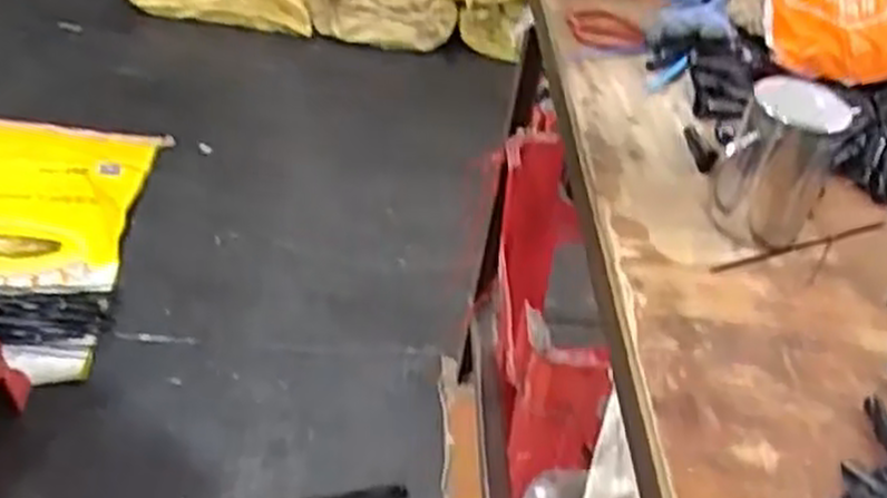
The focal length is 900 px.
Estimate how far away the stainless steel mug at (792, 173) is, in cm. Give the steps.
Opposite edges: (816, 82), (737, 241)
Actual size: about 14.8 cm
Size in the image = sqrt((816 - 737)^2 + (241 - 82)^2) = 178 px
Distance from the camera = focal length * actual size / size in the image = 900 * 14.8 / 178 = 74.8 cm
